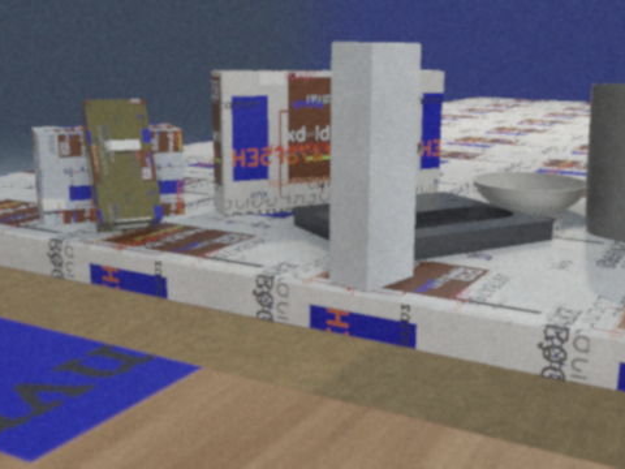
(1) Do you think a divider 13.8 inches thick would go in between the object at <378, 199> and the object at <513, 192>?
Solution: No
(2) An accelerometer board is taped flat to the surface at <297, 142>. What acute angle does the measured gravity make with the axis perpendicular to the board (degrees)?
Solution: 90°
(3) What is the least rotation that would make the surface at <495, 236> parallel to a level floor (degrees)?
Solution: 89°
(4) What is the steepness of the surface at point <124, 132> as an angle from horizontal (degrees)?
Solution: 61°
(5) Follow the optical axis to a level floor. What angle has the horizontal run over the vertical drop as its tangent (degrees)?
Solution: 76°
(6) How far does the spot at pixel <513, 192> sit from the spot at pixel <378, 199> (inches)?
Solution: 9.1 inches
